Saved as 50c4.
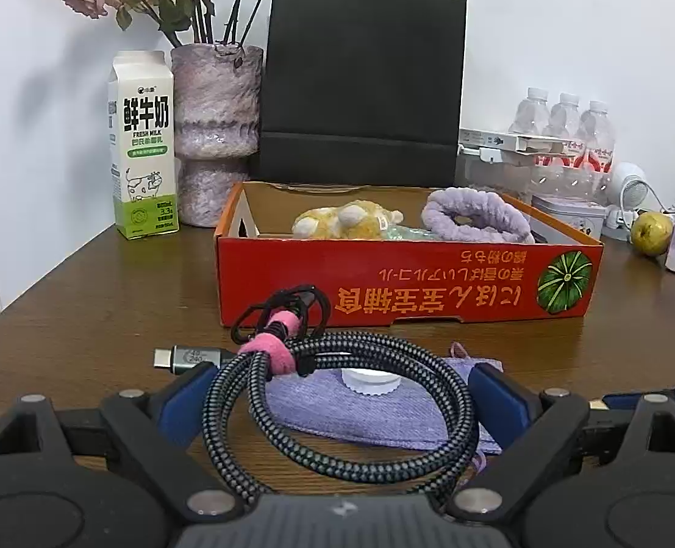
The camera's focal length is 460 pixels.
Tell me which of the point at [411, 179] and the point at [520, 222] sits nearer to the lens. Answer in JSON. {"estimate": "point at [520, 222]"}
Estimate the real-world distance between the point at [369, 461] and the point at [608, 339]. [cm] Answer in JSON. {"estimate_cm": 25.5}
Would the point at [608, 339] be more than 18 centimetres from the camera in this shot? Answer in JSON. {"estimate": true}
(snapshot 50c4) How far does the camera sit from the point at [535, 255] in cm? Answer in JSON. {"estimate_cm": 34.8}
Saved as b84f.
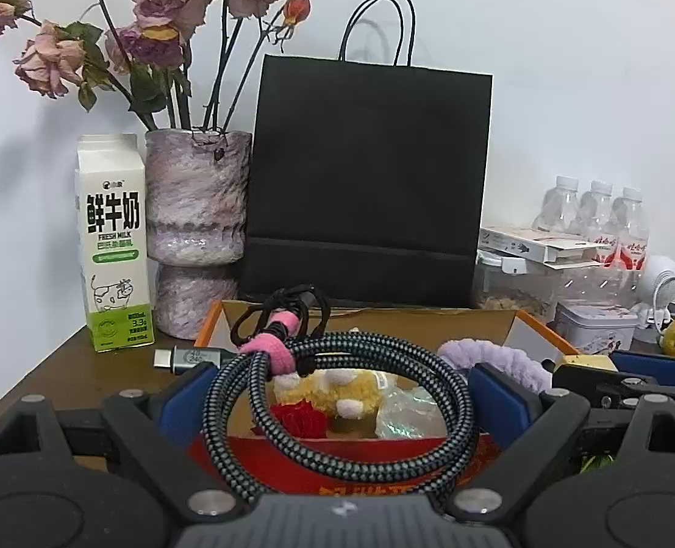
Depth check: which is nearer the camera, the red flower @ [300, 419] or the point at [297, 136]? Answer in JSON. {"estimate": "red flower @ [300, 419]"}
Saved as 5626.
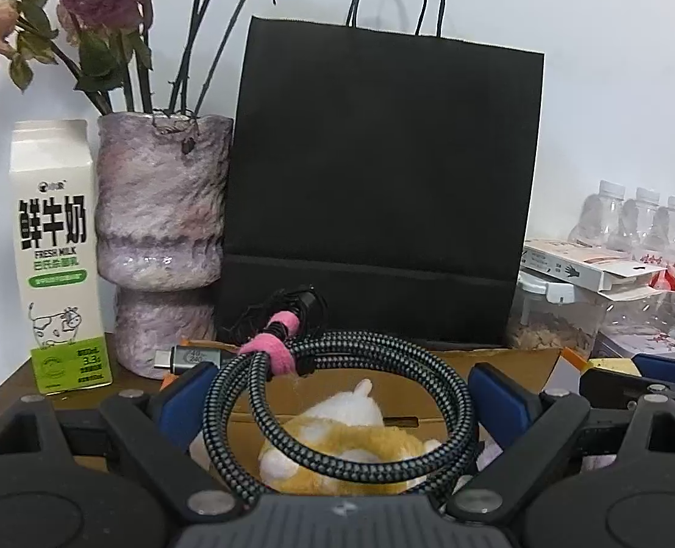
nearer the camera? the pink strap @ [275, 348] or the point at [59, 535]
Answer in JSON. {"estimate": "point at [59, 535]"}
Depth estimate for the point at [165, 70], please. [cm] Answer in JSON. {"estimate_cm": 42.9}
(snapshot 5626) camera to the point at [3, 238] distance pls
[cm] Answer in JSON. {"estimate_cm": 46.9}
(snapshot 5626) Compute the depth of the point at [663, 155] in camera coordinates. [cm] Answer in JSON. {"estimate_cm": 47.4}
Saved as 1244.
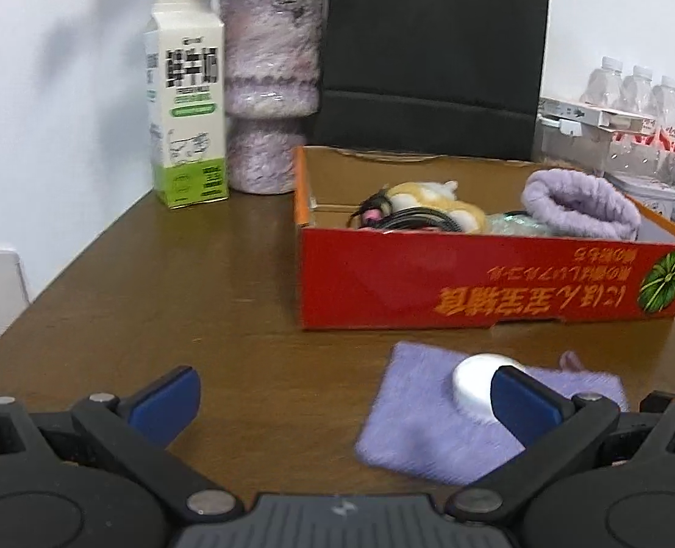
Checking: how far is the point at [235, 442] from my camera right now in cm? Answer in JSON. {"estimate_cm": 20.8}
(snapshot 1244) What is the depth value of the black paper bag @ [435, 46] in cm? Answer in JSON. {"estimate_cm": 45.9}
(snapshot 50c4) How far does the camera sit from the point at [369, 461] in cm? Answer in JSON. {"estimate_cm": 21.7}
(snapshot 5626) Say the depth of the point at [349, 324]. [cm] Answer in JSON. {"estimate_cm": 39.4}
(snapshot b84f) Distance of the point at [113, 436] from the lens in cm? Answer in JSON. {"estimate_cm": 8.0}
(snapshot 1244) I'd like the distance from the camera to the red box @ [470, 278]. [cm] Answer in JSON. {"estimate_cm": 27.9}
